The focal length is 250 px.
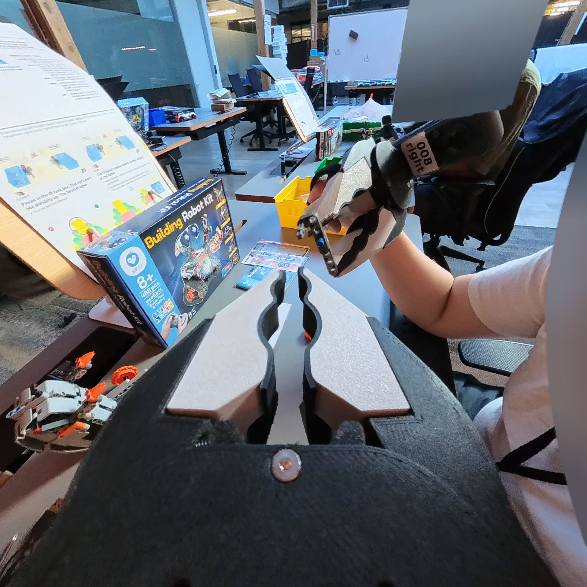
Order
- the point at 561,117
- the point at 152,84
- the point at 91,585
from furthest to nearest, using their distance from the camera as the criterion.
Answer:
the point at 152,84 → the point at 561,117 → the point at 91,585

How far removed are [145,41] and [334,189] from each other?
6.389 meters

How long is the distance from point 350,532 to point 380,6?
753.3cm

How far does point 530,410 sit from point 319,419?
0.272 m

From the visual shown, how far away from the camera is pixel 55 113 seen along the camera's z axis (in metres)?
0.404

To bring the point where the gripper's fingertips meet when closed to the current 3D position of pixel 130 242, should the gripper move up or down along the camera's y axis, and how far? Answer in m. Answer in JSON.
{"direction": "up", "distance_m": 0.063}

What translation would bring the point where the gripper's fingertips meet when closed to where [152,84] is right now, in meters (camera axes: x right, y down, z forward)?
(-2.574, -3.804, 4.340)

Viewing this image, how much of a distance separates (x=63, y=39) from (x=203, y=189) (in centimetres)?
311.9

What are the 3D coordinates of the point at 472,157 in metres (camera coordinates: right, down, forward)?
(0.160, -0.121, 0.220)

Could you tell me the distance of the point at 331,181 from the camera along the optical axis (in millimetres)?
209

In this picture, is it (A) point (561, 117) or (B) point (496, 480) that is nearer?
(B) point (496, 480)

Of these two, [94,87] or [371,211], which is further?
[94,87]

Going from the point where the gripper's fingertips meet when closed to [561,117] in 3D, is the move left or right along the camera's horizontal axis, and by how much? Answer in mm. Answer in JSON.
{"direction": "right", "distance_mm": 1006}

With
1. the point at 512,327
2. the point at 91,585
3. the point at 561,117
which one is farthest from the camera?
the point at 561,117

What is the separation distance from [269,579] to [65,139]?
0.610 meters

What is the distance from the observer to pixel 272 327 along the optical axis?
0.347ft

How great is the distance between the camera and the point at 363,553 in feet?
0.130

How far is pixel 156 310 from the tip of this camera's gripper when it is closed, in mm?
388

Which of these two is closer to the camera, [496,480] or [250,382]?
[496,480]

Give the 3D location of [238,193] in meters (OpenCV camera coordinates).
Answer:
(-0.249, -0.449, 1.107)

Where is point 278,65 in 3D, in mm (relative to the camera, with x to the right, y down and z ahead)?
(-82, -1265, 1365)

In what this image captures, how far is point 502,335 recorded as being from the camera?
1.202ft

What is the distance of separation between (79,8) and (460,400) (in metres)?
5.875

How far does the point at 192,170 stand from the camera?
3.786m

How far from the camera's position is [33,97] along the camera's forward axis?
38.7 cm

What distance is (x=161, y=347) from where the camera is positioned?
1.634ft

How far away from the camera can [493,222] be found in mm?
1225
